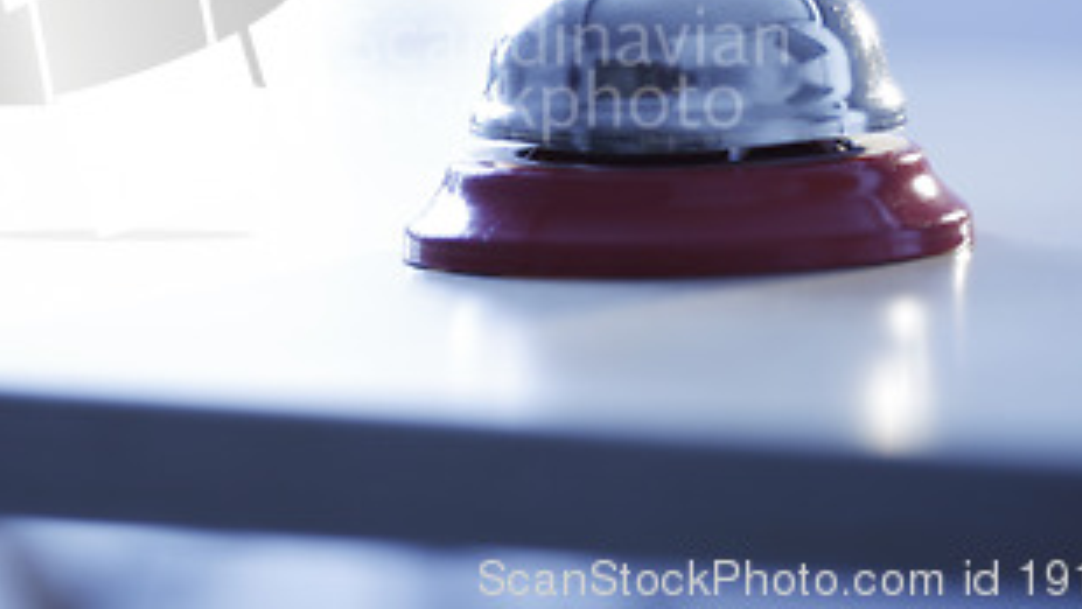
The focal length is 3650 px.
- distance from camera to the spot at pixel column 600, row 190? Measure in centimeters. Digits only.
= 55.0
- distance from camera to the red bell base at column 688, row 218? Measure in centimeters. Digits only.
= 54.2
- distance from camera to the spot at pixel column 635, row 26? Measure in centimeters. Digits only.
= 56.1
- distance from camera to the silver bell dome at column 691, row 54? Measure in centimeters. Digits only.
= 55.4
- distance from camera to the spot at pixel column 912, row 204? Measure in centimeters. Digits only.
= 55.4
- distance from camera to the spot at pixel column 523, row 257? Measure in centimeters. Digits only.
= 55.1
